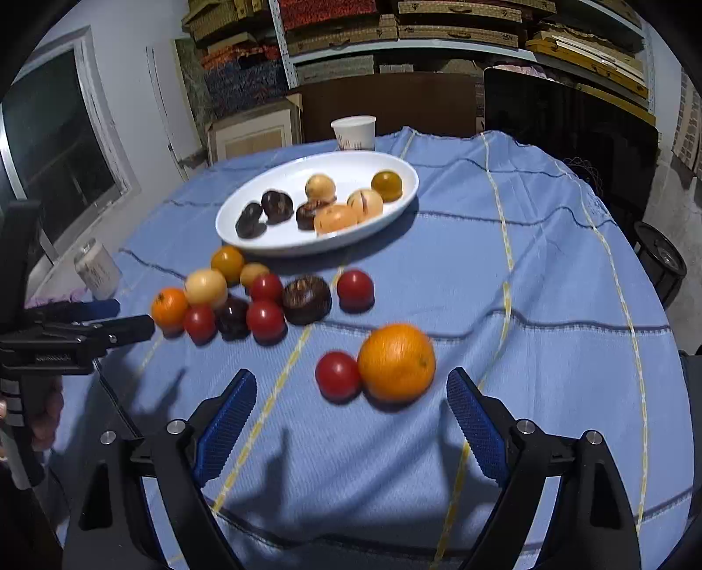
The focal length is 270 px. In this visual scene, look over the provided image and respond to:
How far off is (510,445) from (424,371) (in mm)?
79

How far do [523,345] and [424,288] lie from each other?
9.4 centimetres

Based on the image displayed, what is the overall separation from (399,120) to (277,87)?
2.300 feet

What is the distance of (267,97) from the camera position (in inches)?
44.38

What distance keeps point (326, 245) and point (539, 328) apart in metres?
0.192

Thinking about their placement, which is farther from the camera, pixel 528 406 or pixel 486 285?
pixel 486 285

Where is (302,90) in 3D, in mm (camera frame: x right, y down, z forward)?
(-249, -1020, 1014)

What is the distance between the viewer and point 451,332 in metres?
0.187

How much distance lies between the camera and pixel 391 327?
0.150m

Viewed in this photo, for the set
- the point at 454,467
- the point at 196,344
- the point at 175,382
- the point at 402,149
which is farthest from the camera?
the point at 402,149

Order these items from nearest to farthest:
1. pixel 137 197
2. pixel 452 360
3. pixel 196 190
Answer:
1. pixel 452 360
2. pixel 196 190
3. pixel 137 197

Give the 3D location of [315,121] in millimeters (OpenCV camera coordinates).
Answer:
(-185, -873, 1111)

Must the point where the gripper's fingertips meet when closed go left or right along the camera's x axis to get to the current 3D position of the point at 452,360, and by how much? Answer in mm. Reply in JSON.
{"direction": "right", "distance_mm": 61}

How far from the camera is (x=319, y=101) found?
104.0 centimetres

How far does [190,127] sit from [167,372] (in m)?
1.649

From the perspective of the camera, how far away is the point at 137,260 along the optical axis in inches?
13.58

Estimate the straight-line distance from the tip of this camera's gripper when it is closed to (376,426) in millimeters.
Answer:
49

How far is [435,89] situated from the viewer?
868 mm

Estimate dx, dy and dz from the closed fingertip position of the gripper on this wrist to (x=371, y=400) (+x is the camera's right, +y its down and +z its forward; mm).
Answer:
(11, 28, 35)

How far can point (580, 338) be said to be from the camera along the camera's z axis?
0.504 ft

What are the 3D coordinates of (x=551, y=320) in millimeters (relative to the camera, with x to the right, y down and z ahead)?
(158, 17, 172)

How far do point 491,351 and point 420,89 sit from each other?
3.996 feet

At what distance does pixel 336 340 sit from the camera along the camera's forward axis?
199mm

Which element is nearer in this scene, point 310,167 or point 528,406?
point 528,406

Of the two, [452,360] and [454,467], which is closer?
[454,467]

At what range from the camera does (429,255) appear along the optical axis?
24.5 cm

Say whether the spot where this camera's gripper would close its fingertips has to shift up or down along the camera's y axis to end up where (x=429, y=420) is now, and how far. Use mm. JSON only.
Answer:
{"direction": "down", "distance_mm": 29}
